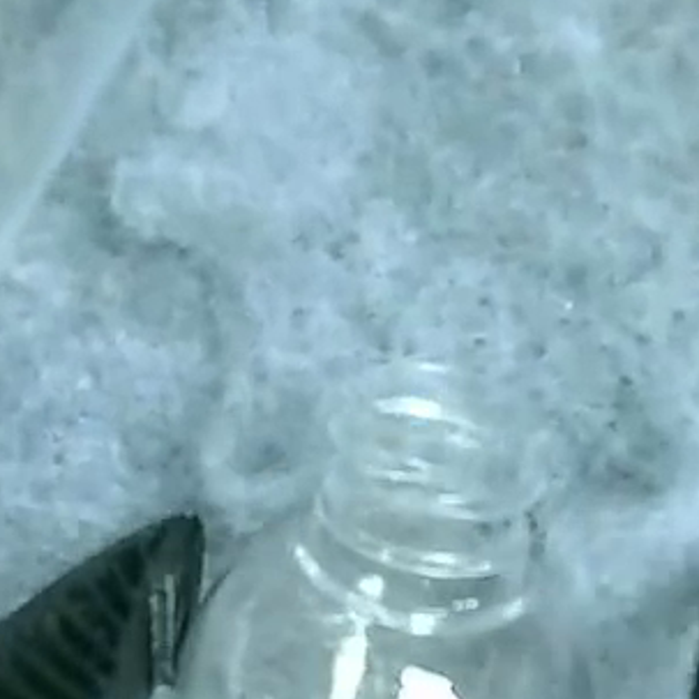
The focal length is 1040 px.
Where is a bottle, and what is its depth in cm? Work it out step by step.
Location: (393, 617)
Opposite edges: (192, 634), (582, 634)
Span in the image = 582 - 192 = 390 px
Actual span: about 4.6 cm
Depth = focal length * actual span / span in the image = 1040 * 4.6 / 390 = 12.3 cm
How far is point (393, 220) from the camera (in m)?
0.106
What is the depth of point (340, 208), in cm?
10.6
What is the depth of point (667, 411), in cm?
11.3
